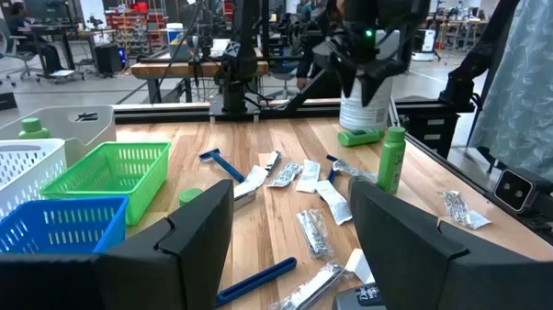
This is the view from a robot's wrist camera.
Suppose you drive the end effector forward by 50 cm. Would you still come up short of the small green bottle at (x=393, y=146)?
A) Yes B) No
B
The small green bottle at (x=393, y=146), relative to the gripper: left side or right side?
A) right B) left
A
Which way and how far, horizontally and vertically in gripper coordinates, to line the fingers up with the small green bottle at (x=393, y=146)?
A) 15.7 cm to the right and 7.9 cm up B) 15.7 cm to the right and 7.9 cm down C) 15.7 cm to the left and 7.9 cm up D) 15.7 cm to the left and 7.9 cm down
B
